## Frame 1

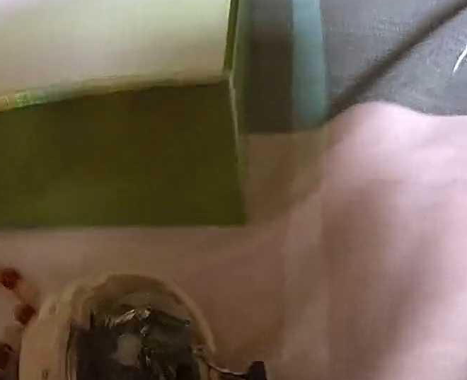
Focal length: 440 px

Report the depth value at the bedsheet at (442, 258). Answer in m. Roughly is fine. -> About 0.15 m
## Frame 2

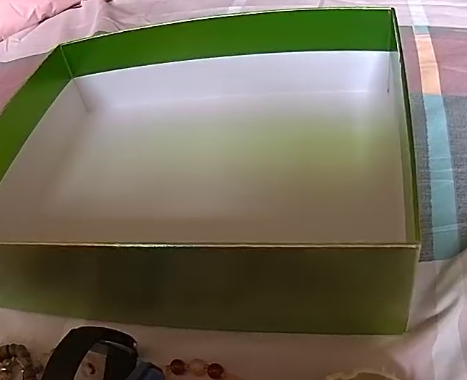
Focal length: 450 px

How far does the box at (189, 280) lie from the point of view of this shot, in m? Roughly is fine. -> About 0.18 m
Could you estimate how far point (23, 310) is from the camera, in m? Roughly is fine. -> About 0.26 m
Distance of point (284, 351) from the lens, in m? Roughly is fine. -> About 0.20 m
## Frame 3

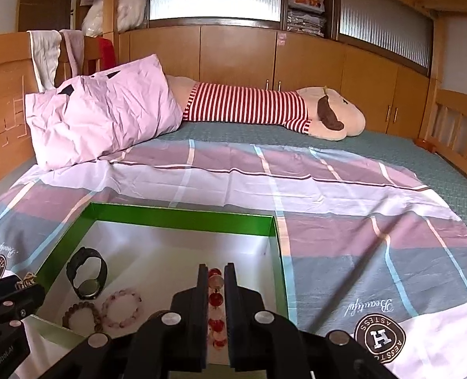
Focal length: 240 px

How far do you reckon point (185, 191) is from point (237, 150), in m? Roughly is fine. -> About 0.27 m
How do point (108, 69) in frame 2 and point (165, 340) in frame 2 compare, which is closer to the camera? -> Point (165, 340) in frame 2
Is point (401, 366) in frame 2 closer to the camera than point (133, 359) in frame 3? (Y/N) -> N
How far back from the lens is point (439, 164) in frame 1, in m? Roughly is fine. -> About 0.17 m
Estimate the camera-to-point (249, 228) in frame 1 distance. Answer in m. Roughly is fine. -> About 0.16 m
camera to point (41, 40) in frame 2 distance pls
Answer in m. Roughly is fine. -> About 0.59 m
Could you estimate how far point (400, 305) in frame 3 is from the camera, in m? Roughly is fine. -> About 0.27 m
